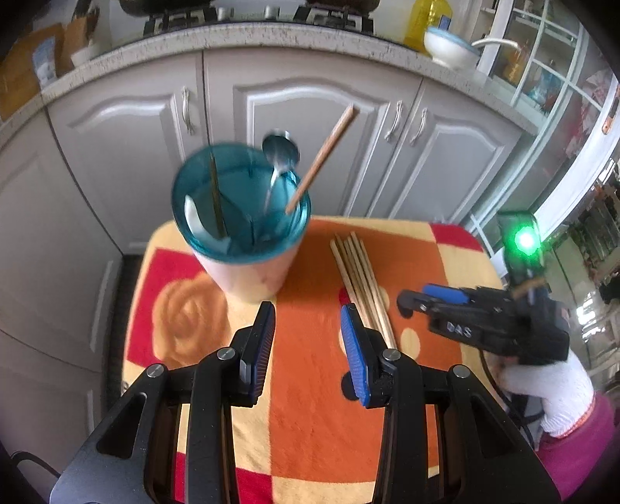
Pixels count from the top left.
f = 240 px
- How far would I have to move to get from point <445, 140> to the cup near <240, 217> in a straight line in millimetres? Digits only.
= 566
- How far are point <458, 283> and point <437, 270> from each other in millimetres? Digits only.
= 46
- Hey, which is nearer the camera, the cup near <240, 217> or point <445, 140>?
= cup near <240, 217>
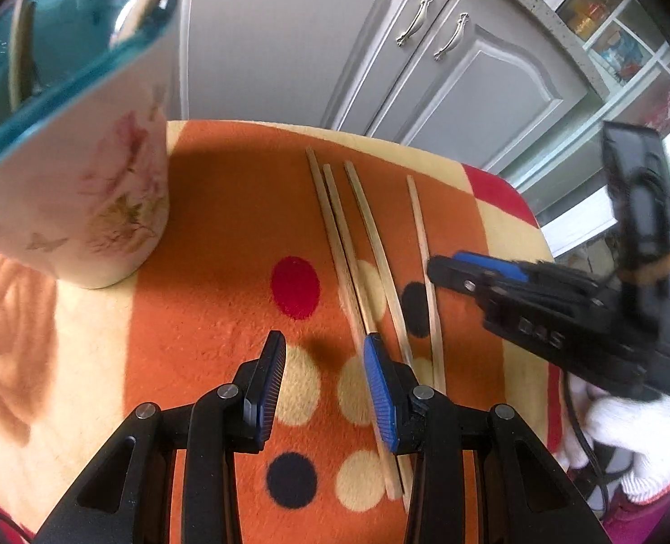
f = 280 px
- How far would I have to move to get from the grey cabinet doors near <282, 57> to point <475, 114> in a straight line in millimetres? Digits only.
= 397
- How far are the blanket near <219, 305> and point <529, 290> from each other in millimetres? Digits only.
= 148
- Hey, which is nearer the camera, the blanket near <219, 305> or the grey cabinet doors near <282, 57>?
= blanket
